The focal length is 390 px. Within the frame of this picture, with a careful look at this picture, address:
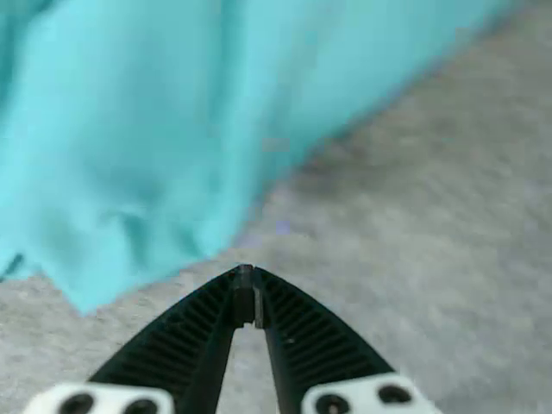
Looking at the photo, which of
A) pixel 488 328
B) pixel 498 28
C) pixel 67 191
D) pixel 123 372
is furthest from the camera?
pixel 488 328

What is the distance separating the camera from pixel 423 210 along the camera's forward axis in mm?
159

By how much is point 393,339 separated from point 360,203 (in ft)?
0.276

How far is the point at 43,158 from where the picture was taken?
14.0 centimetres

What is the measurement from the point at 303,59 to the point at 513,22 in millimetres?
67

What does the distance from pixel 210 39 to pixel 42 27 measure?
51mm

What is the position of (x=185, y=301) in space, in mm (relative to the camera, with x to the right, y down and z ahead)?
(-22, 27, 107)

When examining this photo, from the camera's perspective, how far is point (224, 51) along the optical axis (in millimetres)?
126

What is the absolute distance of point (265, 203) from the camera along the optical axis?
155 mm

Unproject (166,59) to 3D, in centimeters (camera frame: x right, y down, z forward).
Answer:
(-3.2, -4.6, 12.6)

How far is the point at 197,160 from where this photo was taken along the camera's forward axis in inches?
5.67

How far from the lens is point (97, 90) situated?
129 mm

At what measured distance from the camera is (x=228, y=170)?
14.5cm

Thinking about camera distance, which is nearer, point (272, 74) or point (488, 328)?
point (272, 74)

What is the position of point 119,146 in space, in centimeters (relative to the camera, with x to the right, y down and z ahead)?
(-5.2, -2.0, 13.9)

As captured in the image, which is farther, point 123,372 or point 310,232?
point 310,232

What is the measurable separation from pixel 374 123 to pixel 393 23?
0.107 feet

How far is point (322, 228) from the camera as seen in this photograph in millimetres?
162

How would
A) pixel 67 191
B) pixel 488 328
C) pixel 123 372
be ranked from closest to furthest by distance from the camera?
pixel 123 372
pixel 67 191
pixel 488 328

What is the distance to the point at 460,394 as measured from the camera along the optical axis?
8.81 inches

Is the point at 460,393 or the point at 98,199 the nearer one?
the point at 98,199

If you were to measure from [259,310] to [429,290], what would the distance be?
10.4cm

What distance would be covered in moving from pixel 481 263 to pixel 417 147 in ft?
0.225
